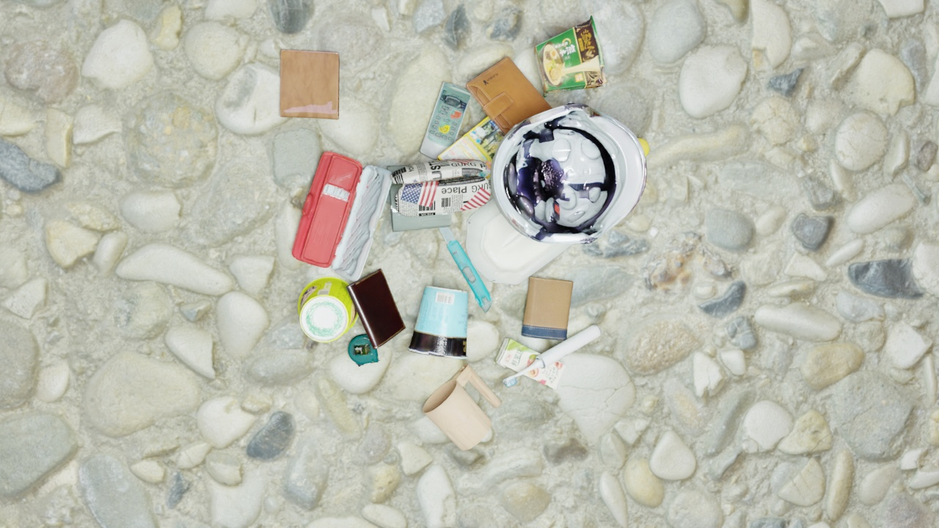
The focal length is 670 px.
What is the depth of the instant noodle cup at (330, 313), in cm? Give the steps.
Opposite edges: (327, 276), (327, 343)
Physical span ≈ 11.5 cm
Span in pixels = 343 - 276 = 67 px
Distance = focal length * physical span / span in pixels = 670 * 11.5 / 67 = 115.0 cm
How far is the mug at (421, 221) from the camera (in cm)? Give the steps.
Opposite edges: (403, 165), (403, 231)
Physical span ≈ 11.6 cm
Span in pixels = 231 - 165 = 66 px
Distance = focal length * physical span / span in pixels = 670 * 11.6 / 66 = 117.8 cm
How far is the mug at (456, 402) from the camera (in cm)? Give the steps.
Opposite edges: (441, 384), (489, 438)
Physical span ≈ 13.3 cm
Span in pixels = sqrt((489 - 441)^2 + (438 - 384)^2) = 72 px
Distance = focal length * physical span / span in pixels = 670 * 13.3 / 72 = 123.8 cm
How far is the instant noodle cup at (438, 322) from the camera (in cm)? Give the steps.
Opposite edges: (439, 287), (439, 356)
Physical span ≈ 12.4 cm
Span in pixels = 356 - 287 = 69 px
Distance = focal length * physical span / span in pixels = 670 * 12.4 / 69 = 120.4 cm
